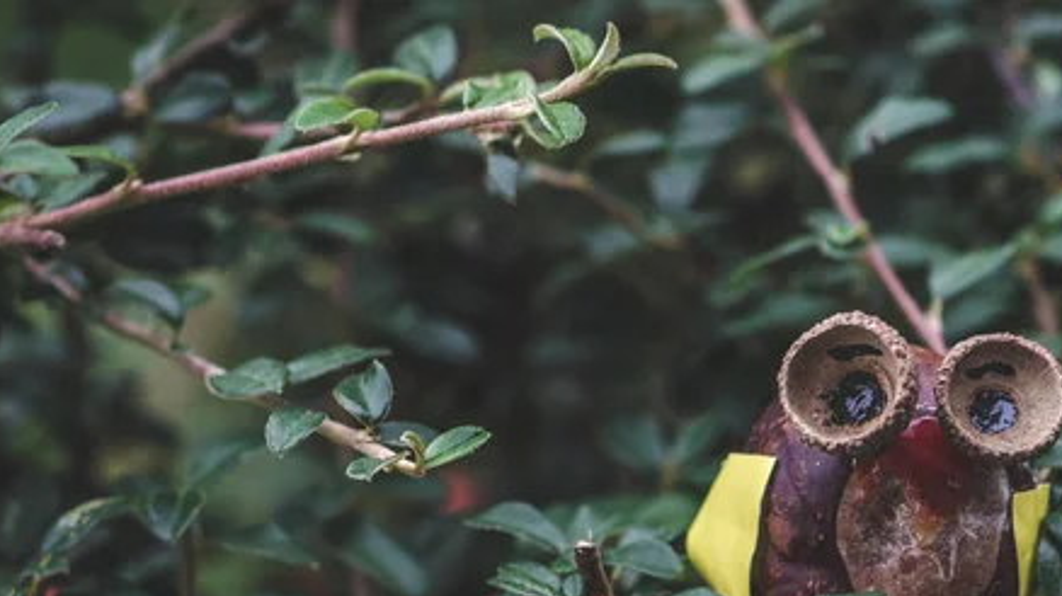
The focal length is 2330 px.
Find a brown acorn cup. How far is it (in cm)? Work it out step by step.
Position in the image: (840, 371)
Opposite edges: (815, 447), (881, 321)
Apparent size = sqrt((881 - 815)^2 + (447 - 321)^2) = 142 px
Physical size: about 1.5 cm
Distance = focal length * physical size / apparent size = 2330 * 1.5 / 142 = 24.6 cm
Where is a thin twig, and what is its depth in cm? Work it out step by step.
Position in the image: (214, 369)
Opposite edges: (25, 267), (418, 476)
Apparent size = sqrt((418 - 25)^2 + (476 - 267)^2) = 445 px
Physical size: about 5.2 cm
Distance = focal length * physical size / apparent size = 2330 * 5.2 / 445 = 27.2 cm
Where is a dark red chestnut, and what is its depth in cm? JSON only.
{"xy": [891, 507], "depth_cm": 24.4}
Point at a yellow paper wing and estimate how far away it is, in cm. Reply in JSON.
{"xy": [1024, 568], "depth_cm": 24.9}
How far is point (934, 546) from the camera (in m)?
0.244
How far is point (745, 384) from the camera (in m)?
0.328
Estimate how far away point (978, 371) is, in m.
0.239
